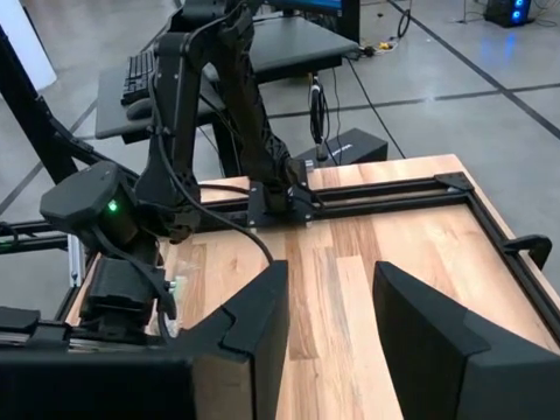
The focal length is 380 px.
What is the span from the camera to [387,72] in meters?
3.589

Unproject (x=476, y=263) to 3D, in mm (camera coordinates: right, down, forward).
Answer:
(325, 88, 608)

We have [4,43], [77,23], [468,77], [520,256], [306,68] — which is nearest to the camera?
[4,43]

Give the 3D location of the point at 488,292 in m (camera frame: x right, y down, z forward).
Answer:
(0.319, 0.126, 0.562)

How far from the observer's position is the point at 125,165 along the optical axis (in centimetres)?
263.0

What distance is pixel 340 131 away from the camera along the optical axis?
281.3 centimetres

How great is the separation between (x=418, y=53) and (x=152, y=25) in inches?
129.37

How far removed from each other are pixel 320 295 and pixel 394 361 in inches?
20.65

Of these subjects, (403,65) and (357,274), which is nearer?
(357,274)

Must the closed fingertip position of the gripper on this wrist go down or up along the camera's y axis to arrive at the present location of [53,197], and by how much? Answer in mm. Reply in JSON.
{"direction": "up", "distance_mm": 30}

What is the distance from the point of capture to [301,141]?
2677 mm

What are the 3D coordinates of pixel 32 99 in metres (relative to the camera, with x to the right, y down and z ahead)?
(-0.371, -0.166, 0.579)

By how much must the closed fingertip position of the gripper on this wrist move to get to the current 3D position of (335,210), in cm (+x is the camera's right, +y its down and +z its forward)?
(9.4, -1.8, 62.7)

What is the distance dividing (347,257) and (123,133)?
0.713m

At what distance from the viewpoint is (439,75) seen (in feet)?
11.271

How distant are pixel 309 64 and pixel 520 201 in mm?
1563

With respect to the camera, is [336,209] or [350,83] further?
[350,83]

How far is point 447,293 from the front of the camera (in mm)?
570

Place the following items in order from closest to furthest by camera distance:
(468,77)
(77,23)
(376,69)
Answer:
(468,77), (376,69), (77,23)

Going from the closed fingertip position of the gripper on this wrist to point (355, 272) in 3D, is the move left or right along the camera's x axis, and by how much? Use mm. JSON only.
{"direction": "right", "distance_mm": 111}

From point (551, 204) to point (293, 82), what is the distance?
94.33 inches

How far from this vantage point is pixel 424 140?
2597 mm

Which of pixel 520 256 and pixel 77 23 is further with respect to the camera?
pixel 77 23

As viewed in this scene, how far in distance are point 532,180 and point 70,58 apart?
14.968 ft

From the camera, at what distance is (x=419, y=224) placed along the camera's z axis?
69.3cm

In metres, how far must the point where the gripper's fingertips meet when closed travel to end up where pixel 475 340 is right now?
0.051

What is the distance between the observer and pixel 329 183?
2.711ft
